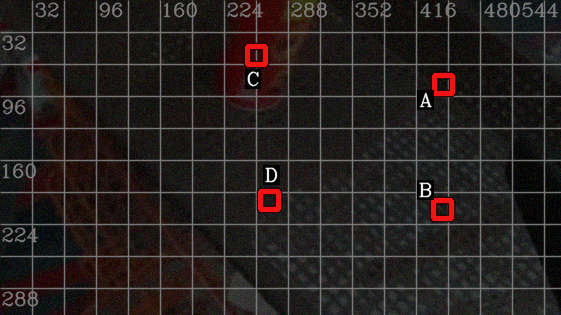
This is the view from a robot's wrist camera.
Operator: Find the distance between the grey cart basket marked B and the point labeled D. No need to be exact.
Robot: 148 millimeters
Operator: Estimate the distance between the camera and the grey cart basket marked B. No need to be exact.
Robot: 544 millimeters
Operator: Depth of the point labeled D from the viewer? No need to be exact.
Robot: 508 millimeters
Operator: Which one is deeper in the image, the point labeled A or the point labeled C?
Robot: the point labeled A
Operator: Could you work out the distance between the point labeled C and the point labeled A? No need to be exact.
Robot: 210 millimeters
